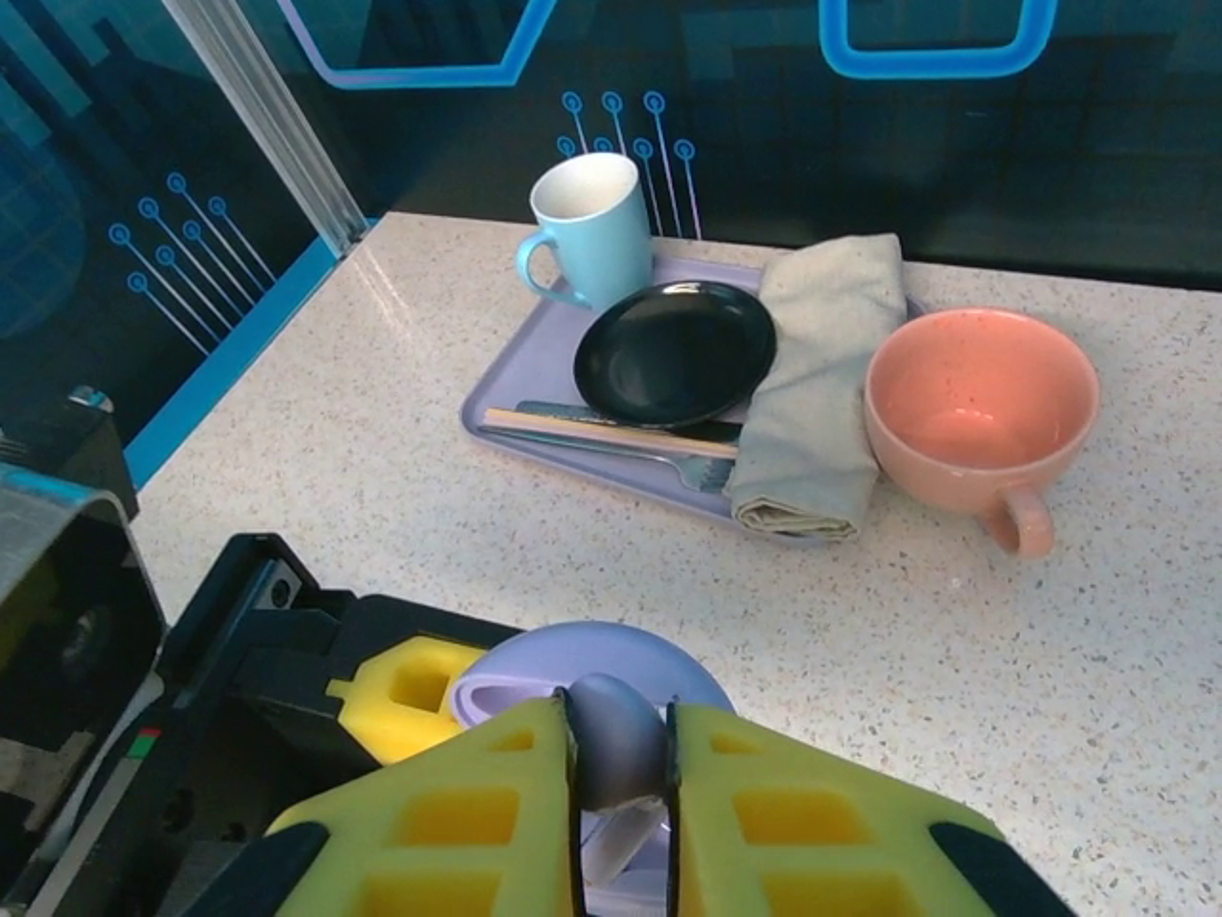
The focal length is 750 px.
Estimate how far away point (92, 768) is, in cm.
12.3
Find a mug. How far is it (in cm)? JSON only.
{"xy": [982, 396], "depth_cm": 45.6}
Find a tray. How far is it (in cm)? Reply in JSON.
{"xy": [531, 367], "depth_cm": 60.1}
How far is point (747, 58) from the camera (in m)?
0.515
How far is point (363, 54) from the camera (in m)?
0.658
